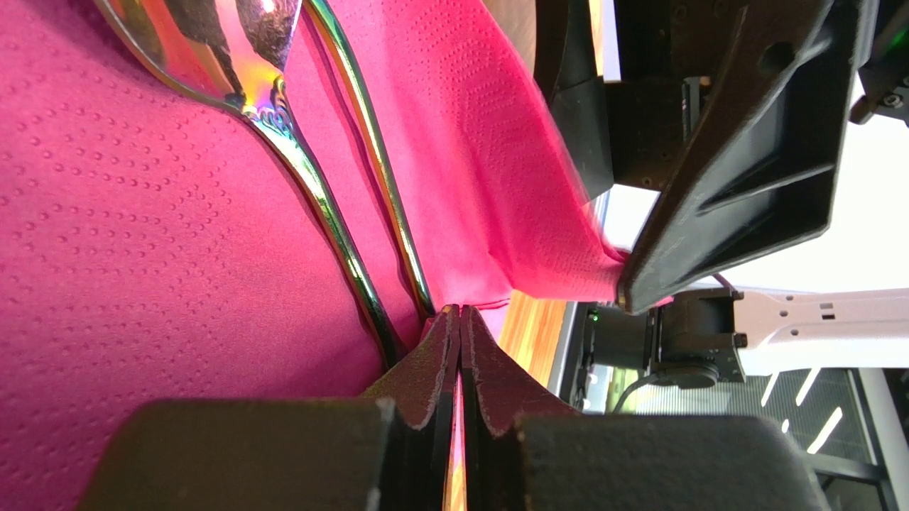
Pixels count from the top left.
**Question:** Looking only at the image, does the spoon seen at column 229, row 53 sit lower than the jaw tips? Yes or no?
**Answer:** no

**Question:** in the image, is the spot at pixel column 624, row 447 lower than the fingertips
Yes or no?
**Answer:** yes

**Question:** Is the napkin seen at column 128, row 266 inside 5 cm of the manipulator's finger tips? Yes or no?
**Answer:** no

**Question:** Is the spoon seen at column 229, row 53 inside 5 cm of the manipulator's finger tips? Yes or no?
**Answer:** no

